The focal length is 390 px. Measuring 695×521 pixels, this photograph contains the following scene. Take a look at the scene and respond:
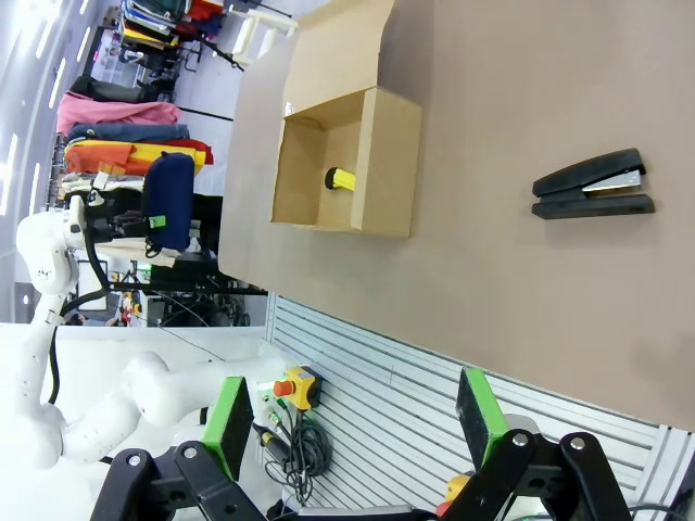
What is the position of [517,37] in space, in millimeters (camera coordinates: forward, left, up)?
(377, -198, 270)

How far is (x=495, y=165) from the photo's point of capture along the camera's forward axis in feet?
1.34

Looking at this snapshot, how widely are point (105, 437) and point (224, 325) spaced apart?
2698 millimetres

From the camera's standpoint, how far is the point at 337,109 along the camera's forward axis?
0.55 meters

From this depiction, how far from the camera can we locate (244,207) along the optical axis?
0.94 m

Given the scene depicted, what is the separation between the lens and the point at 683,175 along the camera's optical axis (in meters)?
0.25

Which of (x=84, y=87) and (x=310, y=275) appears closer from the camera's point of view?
(x=310, y=275)

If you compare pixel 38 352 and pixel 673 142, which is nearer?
pixel 673 142

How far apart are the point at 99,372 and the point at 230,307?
178.1 cm

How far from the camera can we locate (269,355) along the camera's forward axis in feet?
3.52

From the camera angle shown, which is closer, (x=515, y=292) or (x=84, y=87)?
(x=515, y=292)

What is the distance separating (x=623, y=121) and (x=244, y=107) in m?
0.94

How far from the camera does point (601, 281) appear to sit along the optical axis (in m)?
0.32

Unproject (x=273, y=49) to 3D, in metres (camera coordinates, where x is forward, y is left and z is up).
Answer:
(0.887, 0.192, 0.558)

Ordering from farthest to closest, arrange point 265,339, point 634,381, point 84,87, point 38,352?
point 84,87, point 265,339, point 38,352, point 634,381

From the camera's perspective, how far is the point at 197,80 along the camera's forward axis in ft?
16.58

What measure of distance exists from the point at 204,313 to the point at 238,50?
2.20 meters

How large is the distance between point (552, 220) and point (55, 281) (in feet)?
2.87

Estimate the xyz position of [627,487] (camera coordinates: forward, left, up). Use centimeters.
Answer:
(35.8, -36.0, -28.4)

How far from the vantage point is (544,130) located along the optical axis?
36.1 cm

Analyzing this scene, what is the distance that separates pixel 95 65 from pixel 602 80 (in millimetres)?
9410

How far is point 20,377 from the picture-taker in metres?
0.60

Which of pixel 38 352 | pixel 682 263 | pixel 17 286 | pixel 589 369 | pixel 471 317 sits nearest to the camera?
pixel 682 263
